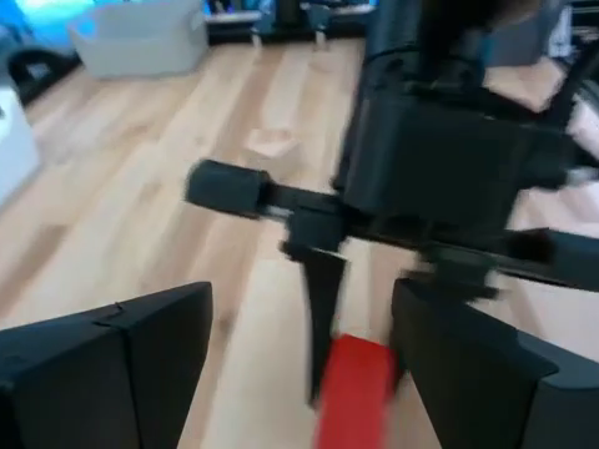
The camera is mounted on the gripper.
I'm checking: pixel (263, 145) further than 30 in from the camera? No
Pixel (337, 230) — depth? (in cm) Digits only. 17.3
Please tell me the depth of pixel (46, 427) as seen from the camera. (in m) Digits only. 0.038
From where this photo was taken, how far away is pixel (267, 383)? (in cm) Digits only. 24.1
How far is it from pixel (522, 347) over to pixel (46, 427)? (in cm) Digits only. 7.0
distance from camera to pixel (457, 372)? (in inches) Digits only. 3.1
